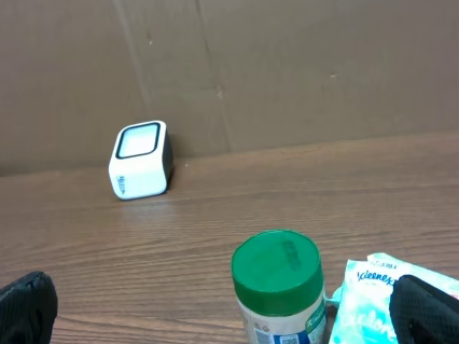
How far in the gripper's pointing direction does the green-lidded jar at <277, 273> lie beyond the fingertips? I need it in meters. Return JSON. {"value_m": 0.114}
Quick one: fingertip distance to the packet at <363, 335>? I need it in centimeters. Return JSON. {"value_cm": 18.5}
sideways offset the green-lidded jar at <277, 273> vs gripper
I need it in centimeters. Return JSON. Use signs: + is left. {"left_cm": -3.5}
